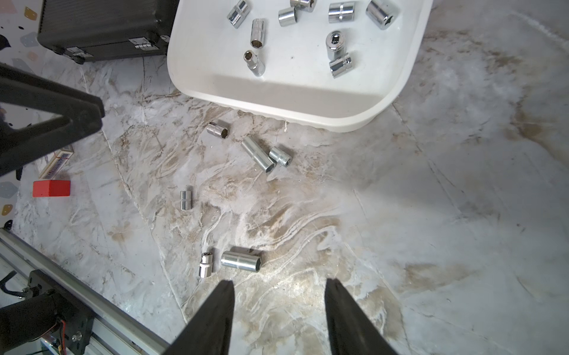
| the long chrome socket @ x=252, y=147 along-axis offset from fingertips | 16.7 centimeters. |
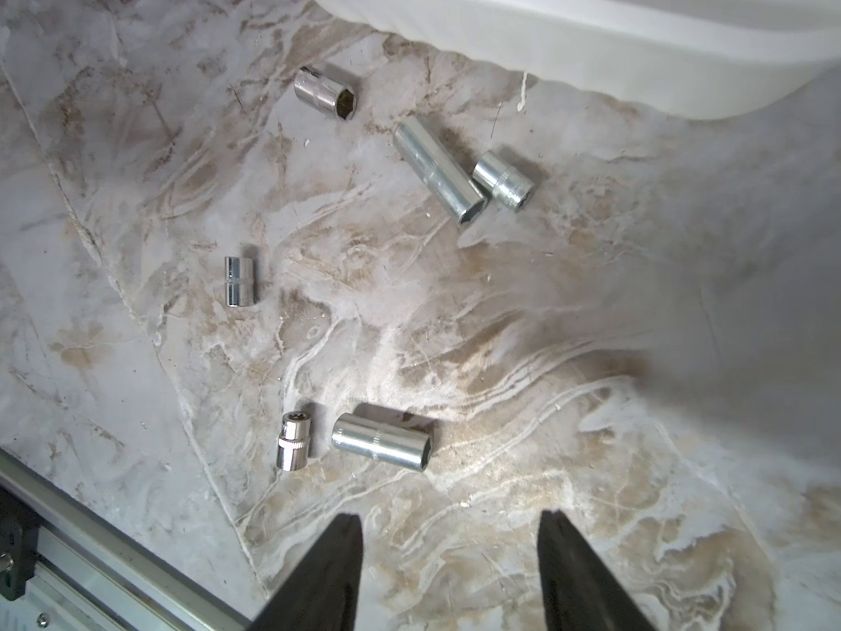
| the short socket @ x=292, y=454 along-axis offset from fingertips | 8.1 centimeters. |
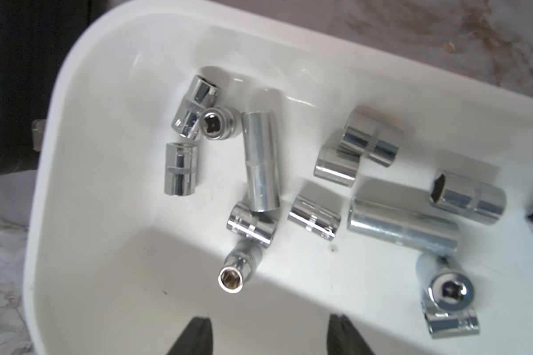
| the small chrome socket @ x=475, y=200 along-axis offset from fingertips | 4.9 centimeters. |
